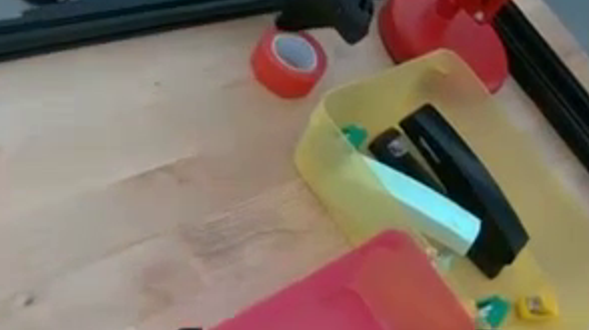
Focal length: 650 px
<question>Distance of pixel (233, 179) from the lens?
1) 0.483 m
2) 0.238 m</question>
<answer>1</answer>
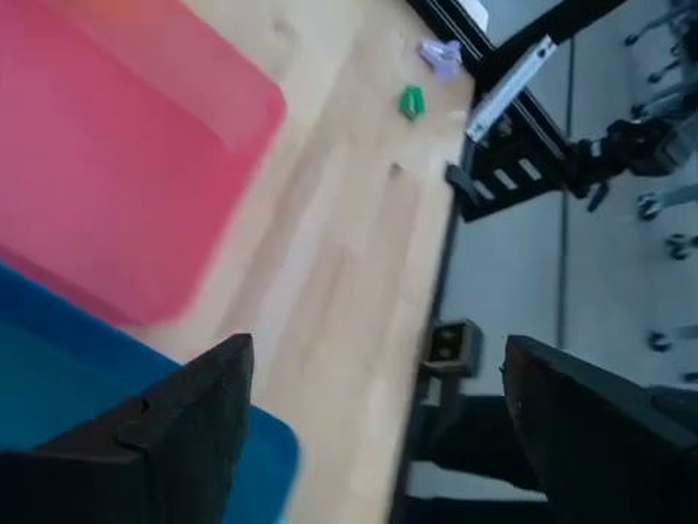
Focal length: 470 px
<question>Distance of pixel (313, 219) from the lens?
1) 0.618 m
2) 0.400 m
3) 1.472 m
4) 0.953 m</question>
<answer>2</answer>
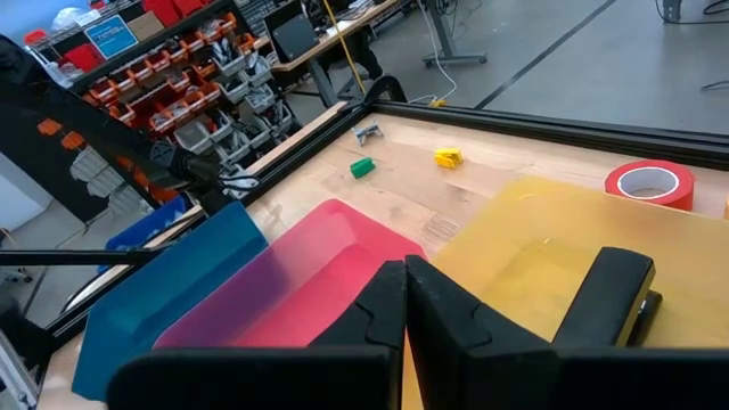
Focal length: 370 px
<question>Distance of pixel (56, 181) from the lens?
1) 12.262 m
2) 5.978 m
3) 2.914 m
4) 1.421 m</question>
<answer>3</answer>
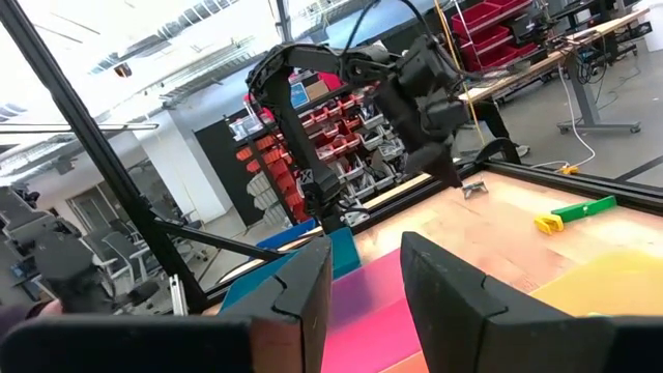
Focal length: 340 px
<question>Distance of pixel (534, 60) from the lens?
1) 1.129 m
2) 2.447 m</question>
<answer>2</answer>
